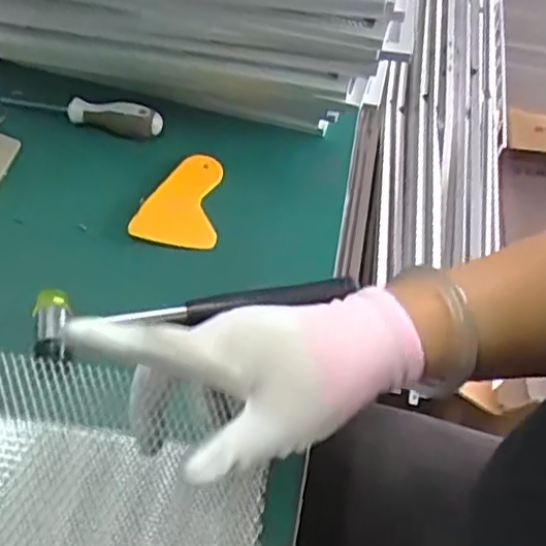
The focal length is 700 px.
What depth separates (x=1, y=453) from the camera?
1.208 feet

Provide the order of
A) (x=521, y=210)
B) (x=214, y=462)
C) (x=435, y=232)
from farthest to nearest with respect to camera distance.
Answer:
(x=521, y=210) → (x=435, y=232) → (x=214, y=462)

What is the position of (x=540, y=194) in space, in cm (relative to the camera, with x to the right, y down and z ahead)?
(45.5, -13.4, 119.8)

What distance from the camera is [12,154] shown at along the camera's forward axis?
607mm

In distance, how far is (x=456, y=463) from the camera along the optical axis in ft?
2.117

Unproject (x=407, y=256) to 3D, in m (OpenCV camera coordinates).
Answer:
(0.206, -0.026, 1.080)

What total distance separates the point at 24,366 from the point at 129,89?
14.26 inches

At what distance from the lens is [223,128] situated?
2.130ft

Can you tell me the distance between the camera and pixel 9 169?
0.599 meters

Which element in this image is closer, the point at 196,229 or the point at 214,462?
the point at 214,462

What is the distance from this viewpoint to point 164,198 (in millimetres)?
580

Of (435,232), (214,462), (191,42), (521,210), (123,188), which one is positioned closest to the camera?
(214,462)

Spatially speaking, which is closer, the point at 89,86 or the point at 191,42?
the point at 191,42

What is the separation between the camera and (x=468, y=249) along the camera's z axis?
1.068m

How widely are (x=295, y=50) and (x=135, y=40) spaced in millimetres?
132

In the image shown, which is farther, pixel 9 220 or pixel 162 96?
pixel 162 96

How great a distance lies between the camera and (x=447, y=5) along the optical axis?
1087 millimetres

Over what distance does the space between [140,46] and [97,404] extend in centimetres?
32.1

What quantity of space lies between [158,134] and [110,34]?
105 millimetres

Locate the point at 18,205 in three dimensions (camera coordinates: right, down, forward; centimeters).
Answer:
(-21.7, -5.7, 58.4)

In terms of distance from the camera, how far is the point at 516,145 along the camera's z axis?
3.961 ft

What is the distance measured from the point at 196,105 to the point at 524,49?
3.611ft

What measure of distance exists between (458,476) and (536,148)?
0.709m
